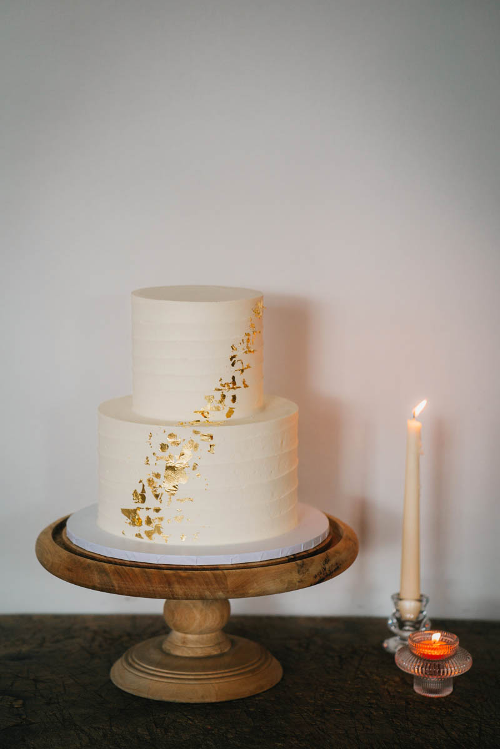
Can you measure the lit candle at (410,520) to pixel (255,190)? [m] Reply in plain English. In the real scene, the lit candle at (410,520) and pixel (255,190) are separated by 0.44 m, point to point.
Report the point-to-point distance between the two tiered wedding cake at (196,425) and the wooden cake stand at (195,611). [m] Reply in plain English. distance from the two tiered wedding cake at (196,425) to the wooden cake stand at (195,611) is roughly 0.21 m
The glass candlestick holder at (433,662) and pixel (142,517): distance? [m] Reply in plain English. Straight-line distance, the glass candlestick holder at (433,662) to pixel (142,517): 0.34 m.
